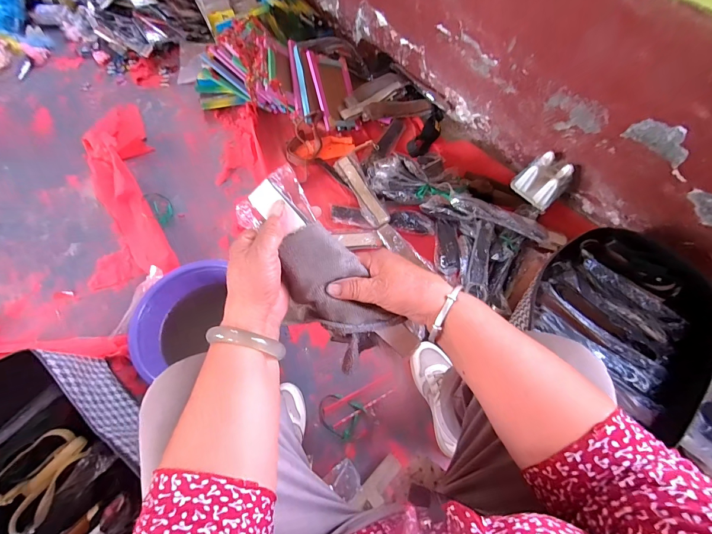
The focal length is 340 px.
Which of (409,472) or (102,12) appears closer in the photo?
(409,472)

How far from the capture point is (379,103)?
1.08m

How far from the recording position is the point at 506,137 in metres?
1.07

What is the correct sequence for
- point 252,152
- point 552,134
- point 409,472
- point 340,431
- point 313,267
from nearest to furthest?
point 313,267
point 409,472
point 340,431
point 552,134
point 252,152

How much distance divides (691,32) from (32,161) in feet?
5.54

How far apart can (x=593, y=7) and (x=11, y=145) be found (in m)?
1.62

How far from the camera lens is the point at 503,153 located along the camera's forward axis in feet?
3.63

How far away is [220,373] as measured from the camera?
294 millimetres

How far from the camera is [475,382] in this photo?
318 mm

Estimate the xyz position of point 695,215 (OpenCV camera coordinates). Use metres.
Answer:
(0.818, -0.123, 0.812)

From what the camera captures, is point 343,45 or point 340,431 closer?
point 340,431

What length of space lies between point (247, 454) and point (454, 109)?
1188 millimetres

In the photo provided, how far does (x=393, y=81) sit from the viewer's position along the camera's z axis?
44.65 inches

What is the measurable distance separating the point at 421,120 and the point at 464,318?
1.02m

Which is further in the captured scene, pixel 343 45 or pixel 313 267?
pixel 343 45

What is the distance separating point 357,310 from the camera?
0.34 meters

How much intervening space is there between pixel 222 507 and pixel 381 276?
0.749 feet

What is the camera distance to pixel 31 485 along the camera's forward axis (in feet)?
2.11

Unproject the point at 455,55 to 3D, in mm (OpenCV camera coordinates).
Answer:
(303, -641, 1024)

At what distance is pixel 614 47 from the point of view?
74.0 cm

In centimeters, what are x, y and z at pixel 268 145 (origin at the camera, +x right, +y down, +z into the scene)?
(-28.1, -38.7, 107.6)

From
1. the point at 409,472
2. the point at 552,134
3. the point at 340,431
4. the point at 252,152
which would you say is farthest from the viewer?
the point at 252,152

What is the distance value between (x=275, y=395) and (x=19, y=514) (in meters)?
0.72
